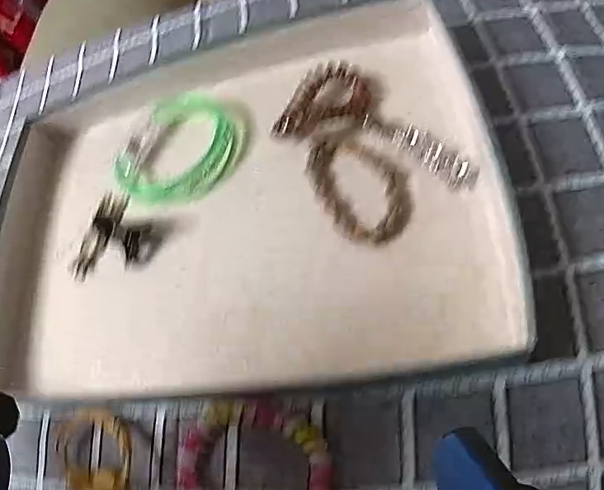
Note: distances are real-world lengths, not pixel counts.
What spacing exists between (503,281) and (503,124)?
8.9 cm

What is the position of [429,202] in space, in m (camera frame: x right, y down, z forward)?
(0.061, -0.021, 0.238)

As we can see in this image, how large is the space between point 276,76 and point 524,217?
172 mm

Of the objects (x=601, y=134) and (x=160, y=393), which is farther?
(x=601, y=134)

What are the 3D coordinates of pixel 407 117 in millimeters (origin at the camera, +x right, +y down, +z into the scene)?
(58, -69, 265)

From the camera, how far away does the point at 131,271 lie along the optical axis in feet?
0.890

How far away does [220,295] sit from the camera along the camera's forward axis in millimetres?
248

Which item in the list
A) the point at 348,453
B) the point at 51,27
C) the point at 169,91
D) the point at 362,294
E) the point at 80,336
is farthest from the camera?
the point at 51,27

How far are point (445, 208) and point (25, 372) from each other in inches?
9.97

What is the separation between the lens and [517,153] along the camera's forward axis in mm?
239

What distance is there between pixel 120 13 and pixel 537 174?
0.520m

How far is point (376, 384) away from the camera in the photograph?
7.70 inches

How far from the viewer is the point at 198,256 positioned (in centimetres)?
26.2

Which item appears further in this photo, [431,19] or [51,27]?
[51,27]

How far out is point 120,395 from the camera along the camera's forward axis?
0.687ft

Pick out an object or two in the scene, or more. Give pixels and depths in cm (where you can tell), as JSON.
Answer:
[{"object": "green bangle", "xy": [235, 134]}, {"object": "brown bead necklace", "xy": [330, 89]}, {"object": "cream tray", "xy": [276, 303], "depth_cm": 23.7}, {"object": "yellow bracelet", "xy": [95, 485]}, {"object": "black hair clip", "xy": [136, 237], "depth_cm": 26.8}]

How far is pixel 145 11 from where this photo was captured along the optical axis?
0.550m

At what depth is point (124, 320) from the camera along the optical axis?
25.9 cm
